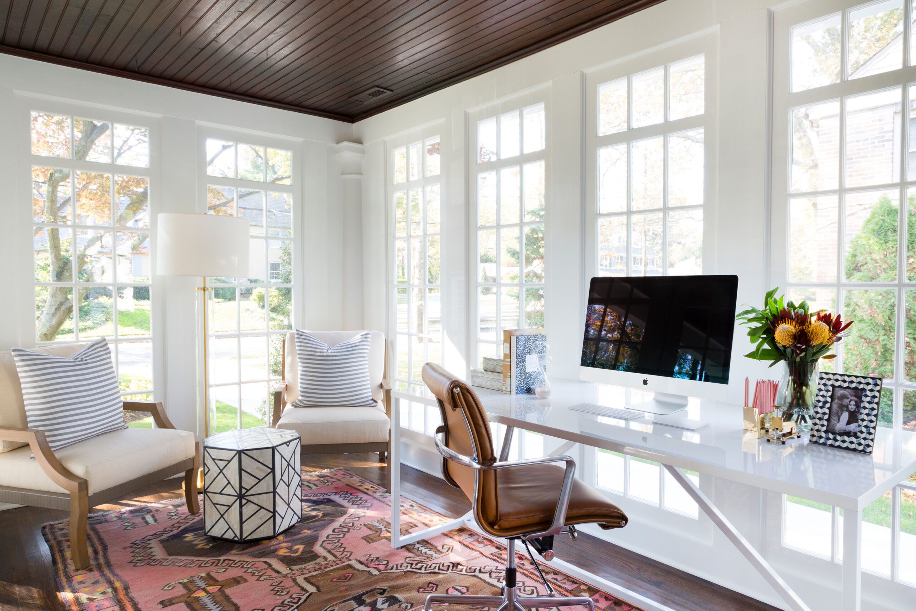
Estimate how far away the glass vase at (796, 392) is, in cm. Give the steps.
Edges: (805, 362), (799, 432)
Physical size: about 22.7 cm
Size in pixels = sqrt((805 - 799)^2 + (432 - 362)^2) = 70 px
Focal length: about 580 px
Depth = focal length * physical size / size in pixels = 580 * 22.7 / 70 = 188.1 cm
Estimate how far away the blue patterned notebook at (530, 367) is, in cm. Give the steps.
Edges: (529, 333), (527, 393)
Physical size: about 26.3 cm
Size in pixels = sqrt((529 - 527)^2 + (393 - 333)^2) = 60 px
Depth = focal length * physical size / size in pixels = 580 * 26.3 / 60 = 254.2 cm
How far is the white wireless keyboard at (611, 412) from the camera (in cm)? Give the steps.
Edges: (571, 406), (642, 417)
Physical size: about 26.8 cm
Size in pixels = sqrt((642 - 571)^2 + (417 - 406)^2) = 72 px
Depth = focal length * physical size / size in pixels = 580 * 26.8 / 72 = 215.9 cm
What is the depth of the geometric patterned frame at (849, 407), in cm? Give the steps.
Edges: (851, 374), (840, 448)
Physical size: about 22.0 cm
Size in pixels = sqrt((851 - 840)^2 + (448 - 374)^2) = 75 px
Depth = focal length * physical size / size in pixels = 580 * 22.0 / 75 = 170.1 cm
